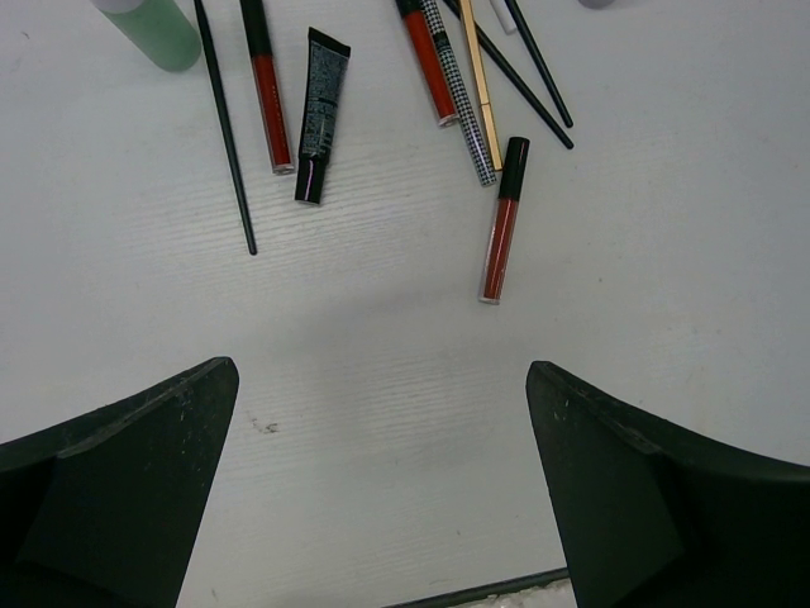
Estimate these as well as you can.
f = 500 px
**To be placed on the checkered pencil at (476, 145), does the gold stick at (471, 25) have to go down or up in the frame?
A) down
B) up**
A

**Select left or right: which side of the hand is the red gloss tube at (504, 222) on in the photo?
A) right
B) left**
A

**What camera-frame translation would place the red gloss tube at (504, 222) exactly where the checkered pencil at (476, 145) is (left/right, up/down, forward/back)?
A) 1.8 cm left / 4.6 cm up / 0.4 cm back
B) 1.8 cm left / 4.6 cm down / 0.4 cm back**
A

**Which sideways direction should the gripper take to line up with the gold stick at (471, 25)?
A) right
B) left**
A

